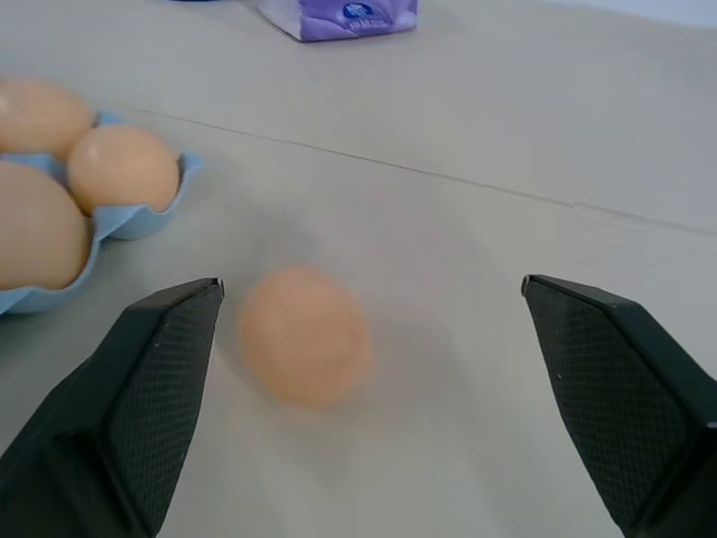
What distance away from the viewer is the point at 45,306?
160 mm

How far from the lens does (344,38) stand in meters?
0.39

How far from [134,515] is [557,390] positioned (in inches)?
3.04

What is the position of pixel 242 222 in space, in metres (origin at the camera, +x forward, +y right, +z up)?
(0.217, -0.054, 0.022)

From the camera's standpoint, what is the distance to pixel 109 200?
179mm

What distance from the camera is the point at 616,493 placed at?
6.9 centimetres

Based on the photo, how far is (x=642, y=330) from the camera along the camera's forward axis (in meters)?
0.07

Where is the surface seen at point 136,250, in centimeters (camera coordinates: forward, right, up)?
(20.1, -9.9, 0.8)

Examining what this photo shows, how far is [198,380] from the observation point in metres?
0.09

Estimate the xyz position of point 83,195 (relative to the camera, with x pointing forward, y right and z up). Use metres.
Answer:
(0.180, -0.110, 0.030)

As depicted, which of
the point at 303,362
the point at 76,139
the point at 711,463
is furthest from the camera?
the point at 76,139

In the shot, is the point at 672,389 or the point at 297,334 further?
the point at 297,334

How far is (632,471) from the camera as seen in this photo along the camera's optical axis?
66 mm

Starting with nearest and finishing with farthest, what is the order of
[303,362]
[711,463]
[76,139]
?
[711,463] → [303,362] → [76,139]

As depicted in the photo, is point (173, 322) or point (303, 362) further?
point (303, 362)

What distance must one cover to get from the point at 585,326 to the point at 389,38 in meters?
0.41

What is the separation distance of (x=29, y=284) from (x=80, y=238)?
0.03 m

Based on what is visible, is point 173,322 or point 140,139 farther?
point 140,139

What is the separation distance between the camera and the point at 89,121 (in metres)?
0.21

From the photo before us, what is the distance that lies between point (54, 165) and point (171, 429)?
16.9 centimetres

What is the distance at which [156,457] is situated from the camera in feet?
0.22

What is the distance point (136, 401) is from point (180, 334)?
0.68 inches
